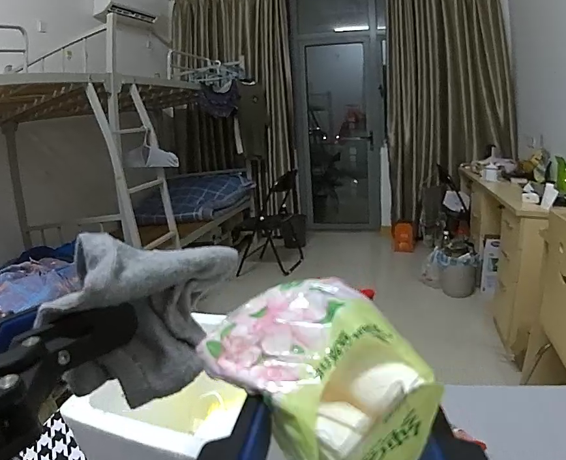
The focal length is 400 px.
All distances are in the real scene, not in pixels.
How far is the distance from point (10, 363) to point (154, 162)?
2058 mm

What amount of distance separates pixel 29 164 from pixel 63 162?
1.093 feet

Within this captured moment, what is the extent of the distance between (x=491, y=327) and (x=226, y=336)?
86.24 inches

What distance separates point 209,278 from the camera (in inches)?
6.74

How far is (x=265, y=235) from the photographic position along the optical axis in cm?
353.6

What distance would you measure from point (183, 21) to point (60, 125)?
1928 millimetres

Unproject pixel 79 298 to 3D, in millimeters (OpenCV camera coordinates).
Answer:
(-73, 21, 128)

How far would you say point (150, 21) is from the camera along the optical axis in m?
3.38

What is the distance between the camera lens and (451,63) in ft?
10.43

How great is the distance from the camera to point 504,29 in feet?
9.69

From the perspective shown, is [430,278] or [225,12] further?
[225,12]

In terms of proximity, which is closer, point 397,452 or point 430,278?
point 397,452

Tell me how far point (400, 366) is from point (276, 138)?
3799mm

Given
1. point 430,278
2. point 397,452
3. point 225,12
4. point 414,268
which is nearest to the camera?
point 397,452

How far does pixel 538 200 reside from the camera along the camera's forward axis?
1.61m

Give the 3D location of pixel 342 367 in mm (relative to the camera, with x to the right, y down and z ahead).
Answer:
(15, 36, 99)

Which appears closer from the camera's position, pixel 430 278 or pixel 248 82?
pixel 430 278

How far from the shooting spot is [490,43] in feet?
9.89

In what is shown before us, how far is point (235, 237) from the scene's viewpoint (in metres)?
3.57

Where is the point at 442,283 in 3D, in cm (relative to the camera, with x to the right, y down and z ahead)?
(101.5, 32.5, 239.6)

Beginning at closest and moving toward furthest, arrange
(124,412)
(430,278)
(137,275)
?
(137,275)
(124,412)
(430,278)

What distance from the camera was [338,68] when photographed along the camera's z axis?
12.035ft

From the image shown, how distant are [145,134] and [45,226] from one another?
35.75 inches
